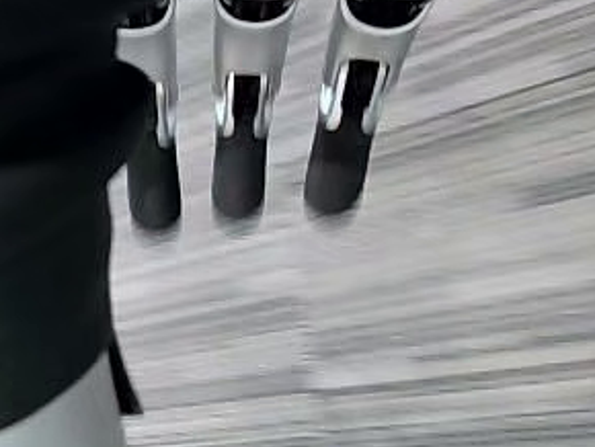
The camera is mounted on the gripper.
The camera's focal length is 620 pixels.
Q1. please estimate depth for the surface at (x=142, y=105)
A1. 69 mm.

Q2. Is the surface at (x=563, y=281) farther from the camera than the surface at (x=243, y=11), or is it the other way around?
A2. The surface at (x=563, y=281).

Q3. Find the real distance, not the image one, between the surface at (x=66, y=374) and the surface at (x=107, y=19).
A3. 38 mm.

Q4. In terms of distance from the camera, does the surface at (x=144, y=156) exceed the surface at (x=101, y=7)? Return a boolean.
A4. True

Q5. Checking: how far is the surface at (x=563, y=281) from the surface at (x=243, y=11)?
A5. 517 mm.

Q6. At what distance from the camera does the surface at (x=107, y=19) appear?
A6. 61 mm.

